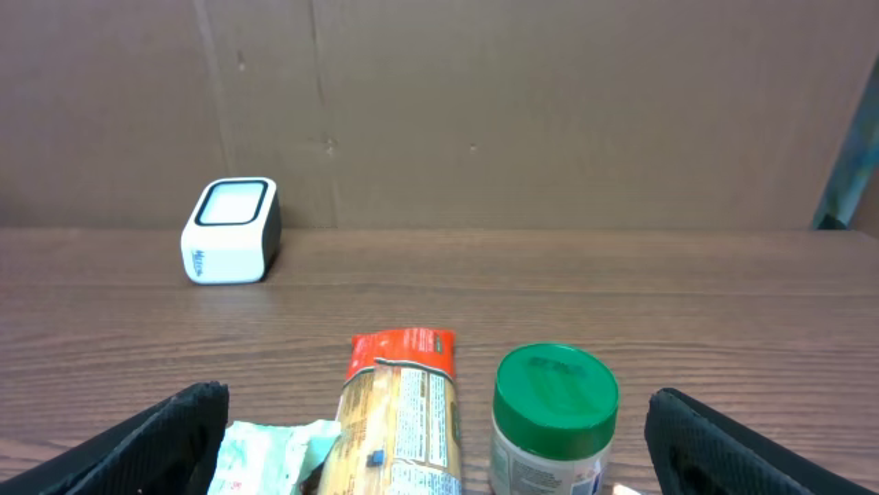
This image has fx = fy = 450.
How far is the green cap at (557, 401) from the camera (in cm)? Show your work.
Physical span ≈ 6.0 cm
Endpoints: (494, 392), (615, 410)
Apparent span = √((615 - 494)² + (410 - 392)²) = 122 px
Distance = focal length × physical span / apparent span = 450 × 6.0 / 122 = 22.1 cm
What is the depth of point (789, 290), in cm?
46.9
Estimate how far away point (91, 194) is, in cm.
66.0
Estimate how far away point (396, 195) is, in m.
0.62
